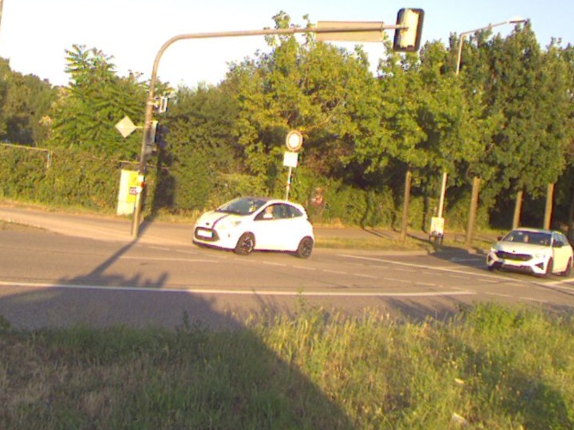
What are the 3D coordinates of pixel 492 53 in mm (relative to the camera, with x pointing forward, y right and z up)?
(44558, 10365, 7947)

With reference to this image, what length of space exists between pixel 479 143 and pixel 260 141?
951cm

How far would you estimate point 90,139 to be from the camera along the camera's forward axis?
103 ft

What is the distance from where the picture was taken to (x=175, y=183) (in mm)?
33171

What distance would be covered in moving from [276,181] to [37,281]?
24658mm

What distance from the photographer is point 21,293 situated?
32.6 ft

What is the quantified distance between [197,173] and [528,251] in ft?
42.5

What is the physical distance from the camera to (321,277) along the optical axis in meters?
17.7

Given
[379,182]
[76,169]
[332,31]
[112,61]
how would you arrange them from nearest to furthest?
[332,31], [76,169], [112,61], [379,182]

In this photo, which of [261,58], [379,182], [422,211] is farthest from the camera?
[422,211]

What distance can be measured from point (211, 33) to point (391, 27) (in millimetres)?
4900

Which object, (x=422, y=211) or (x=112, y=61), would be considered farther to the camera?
(x=422, y=211)

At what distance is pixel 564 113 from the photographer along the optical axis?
53.2 metres

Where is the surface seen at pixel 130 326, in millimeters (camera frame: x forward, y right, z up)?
(8581, -1602, -1096)

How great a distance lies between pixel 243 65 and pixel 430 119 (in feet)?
27.0

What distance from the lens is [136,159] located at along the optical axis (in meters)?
32.3

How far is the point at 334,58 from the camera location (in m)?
33.8

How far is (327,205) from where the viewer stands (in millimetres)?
41506

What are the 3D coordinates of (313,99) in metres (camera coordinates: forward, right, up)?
(34.87, 1.02, 4.56)

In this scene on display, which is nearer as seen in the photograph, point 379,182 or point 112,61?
point 112,61

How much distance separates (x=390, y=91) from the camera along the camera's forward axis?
35802 mm

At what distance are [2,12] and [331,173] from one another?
38209 millimetres

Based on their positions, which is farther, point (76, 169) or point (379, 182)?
point (379, 182)
